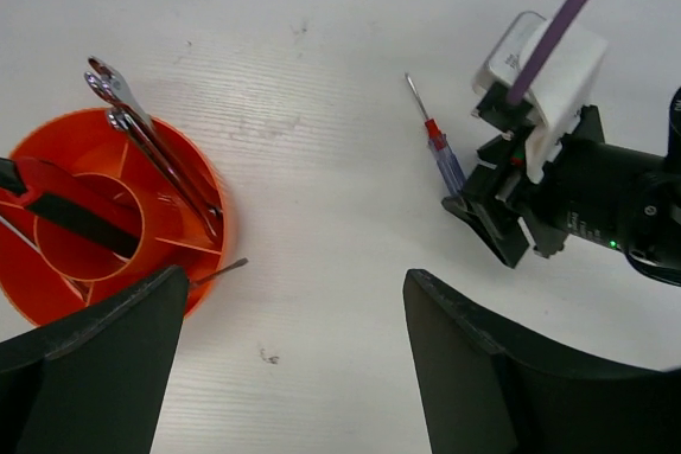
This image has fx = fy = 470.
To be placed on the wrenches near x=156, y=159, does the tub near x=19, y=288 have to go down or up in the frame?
Up
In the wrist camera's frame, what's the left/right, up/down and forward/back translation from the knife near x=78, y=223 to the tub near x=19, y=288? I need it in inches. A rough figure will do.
Left: 2 inches, down: 2 inches and forward: 2 inches
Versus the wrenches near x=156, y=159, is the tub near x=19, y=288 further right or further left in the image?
Left
